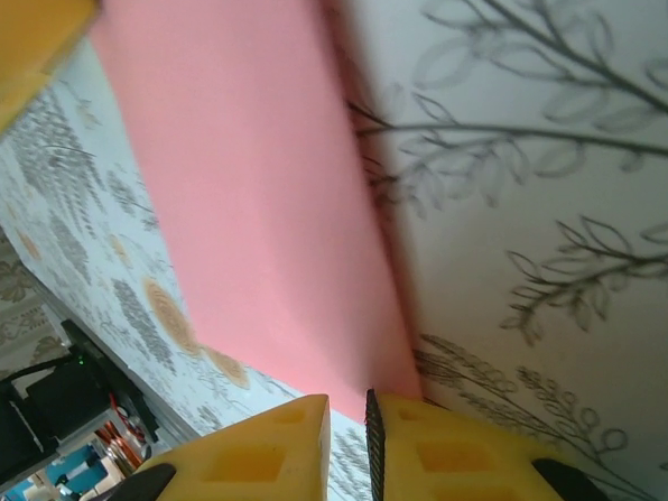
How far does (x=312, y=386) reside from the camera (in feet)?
0.386

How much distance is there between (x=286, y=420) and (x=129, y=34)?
0.093 metres

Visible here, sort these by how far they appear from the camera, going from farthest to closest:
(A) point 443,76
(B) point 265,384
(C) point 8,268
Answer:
(C) point 8,268, (B) point 265,384, (A) point 443,76

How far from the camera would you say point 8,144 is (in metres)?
0.269

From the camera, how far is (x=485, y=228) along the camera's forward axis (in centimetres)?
6.0

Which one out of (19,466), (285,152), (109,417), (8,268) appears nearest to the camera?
(285,152)

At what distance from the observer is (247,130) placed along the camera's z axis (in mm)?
87

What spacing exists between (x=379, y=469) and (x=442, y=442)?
0.015 meters

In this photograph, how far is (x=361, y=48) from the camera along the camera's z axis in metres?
0.060

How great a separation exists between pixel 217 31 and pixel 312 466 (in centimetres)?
7.5

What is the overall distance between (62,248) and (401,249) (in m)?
0.316

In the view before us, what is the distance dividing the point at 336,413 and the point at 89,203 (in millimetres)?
154

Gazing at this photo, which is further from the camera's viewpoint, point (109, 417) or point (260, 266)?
point (109, 417)

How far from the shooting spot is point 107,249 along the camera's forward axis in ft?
0.724

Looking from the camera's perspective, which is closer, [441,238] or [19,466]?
[441,238]

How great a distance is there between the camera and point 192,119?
10.1 cm

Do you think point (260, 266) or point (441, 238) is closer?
point (441, 238)

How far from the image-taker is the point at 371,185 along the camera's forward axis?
71mm

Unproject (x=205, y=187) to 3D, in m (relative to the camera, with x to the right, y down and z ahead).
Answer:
(-0.032, -0.016, 0.111)

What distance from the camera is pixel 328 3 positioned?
60 millimetres

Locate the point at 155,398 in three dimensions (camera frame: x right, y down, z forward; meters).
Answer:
(-0.140, 0.116, 0.346)

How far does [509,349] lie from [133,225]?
0.491 ft

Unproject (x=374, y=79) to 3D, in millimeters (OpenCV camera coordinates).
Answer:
(6, -24, 61)
